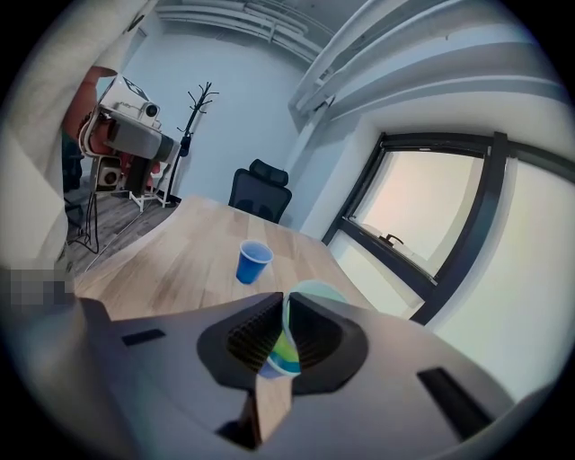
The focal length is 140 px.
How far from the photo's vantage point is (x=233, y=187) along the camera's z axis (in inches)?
39.87

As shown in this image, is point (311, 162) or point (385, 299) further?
point (311, 162)

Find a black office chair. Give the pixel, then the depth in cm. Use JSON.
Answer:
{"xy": [260, 193], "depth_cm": 109.8}

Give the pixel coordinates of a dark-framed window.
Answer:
(431,225)

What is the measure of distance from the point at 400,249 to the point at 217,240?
93.1cm

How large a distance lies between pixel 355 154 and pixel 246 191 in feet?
3.063

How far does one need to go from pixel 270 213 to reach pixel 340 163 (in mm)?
685

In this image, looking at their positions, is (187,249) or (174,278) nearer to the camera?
(174,278)

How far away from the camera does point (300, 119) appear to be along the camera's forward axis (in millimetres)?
1681

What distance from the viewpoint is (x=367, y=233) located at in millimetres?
877

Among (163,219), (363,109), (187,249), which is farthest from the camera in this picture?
(163,219)

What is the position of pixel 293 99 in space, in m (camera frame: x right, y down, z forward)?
(0.078, -1.639, 1.381)

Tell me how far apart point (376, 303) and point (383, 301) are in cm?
4.3

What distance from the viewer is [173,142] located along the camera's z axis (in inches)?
3.60

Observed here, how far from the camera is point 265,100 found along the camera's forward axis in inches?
57.15

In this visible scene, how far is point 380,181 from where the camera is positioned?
37.29 inches

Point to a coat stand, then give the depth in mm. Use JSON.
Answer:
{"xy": [186, 142], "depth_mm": 1311}

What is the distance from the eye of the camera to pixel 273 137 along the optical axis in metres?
1.705

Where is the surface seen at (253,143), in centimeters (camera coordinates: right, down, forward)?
(-46.0, -113.1, 167.1)

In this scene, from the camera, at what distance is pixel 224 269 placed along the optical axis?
28.0 cm
